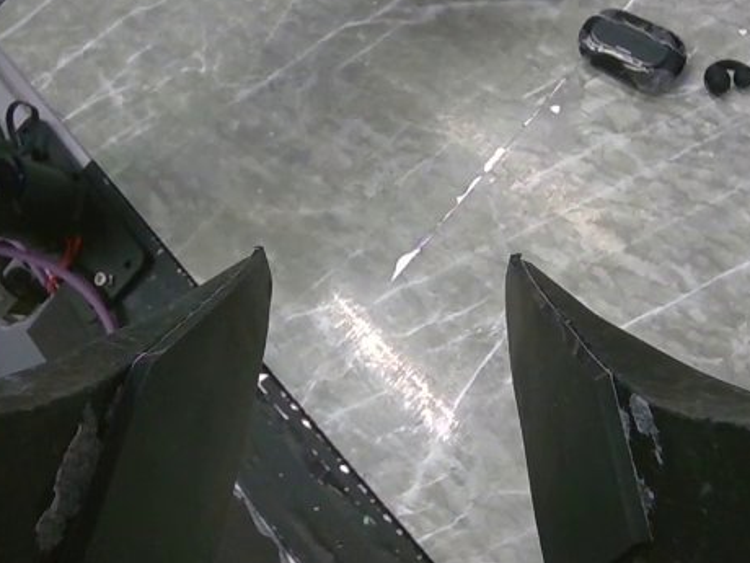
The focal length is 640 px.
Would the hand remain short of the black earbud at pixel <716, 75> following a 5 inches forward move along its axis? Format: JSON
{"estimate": true}

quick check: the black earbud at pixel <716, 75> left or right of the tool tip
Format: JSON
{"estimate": "right"}

